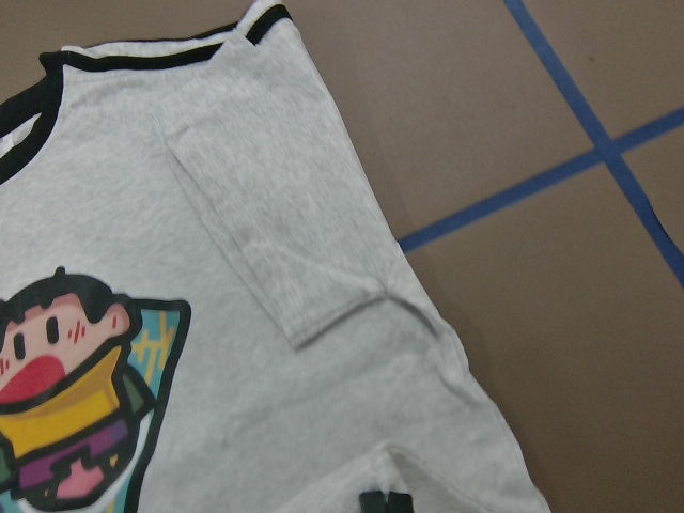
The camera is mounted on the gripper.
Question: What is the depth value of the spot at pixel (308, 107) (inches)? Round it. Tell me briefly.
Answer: Maybe 13 inches.

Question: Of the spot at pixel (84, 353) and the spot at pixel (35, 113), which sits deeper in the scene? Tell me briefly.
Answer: My answer is the spot at pixel (35, 113).

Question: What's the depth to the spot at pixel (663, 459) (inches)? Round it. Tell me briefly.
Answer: I'd say 10 inches.

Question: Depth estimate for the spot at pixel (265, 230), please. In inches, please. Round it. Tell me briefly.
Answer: Its depth is about 12 inches.

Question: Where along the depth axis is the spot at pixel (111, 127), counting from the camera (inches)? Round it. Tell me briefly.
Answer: I'd say 14 inches.

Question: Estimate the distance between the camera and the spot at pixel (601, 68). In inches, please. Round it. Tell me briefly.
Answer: The camera is 12 inches from the spot at pixel (601, 68).

